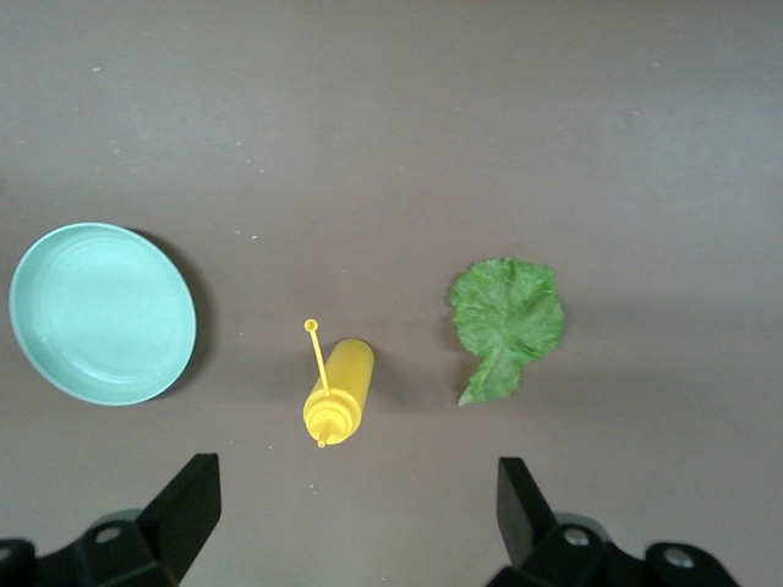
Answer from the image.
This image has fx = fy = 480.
Operator: hey, could you tell me where the leaf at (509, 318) is compared to the gripper's fingertips? i'd like x, y, z in centimeters, with the camera's axes being x forward, y left, z up.
Robot: 32.7, -13.0, 3.6
Operator: With axes x forward, y left, z up, give the vector in centimeters that goes from the camera to the yellow mustard bottle.
Robot: 38.2, 4.5, -8.2
